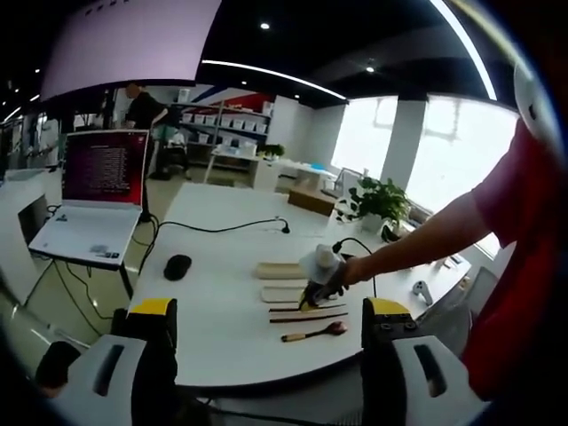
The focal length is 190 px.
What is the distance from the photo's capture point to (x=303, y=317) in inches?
16.75

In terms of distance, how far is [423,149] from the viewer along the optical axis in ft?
6.874

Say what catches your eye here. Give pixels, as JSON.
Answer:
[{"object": "laptop", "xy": [93, 200]}]

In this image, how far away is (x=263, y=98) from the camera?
528.0cm

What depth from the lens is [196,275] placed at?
475 mm

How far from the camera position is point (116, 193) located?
42.1cm

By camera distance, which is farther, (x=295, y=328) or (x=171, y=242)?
(x=171, y=242)

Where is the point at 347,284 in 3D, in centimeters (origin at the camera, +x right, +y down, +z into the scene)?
(14.9, 14.7, 35.7)

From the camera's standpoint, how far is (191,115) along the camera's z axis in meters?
4.909

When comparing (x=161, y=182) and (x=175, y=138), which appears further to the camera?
(x=175, y=138)

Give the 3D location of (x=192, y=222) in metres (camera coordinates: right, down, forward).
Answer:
(-0.354, 0.032, 0.729)

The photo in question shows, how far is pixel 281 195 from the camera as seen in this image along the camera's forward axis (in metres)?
1.373

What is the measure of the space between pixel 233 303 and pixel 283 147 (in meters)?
3.572

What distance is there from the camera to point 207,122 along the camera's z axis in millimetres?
5074

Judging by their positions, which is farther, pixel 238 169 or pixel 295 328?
pixel 238 169

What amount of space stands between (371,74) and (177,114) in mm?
4309

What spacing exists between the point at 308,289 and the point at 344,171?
3.242 m

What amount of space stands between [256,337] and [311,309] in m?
0.147
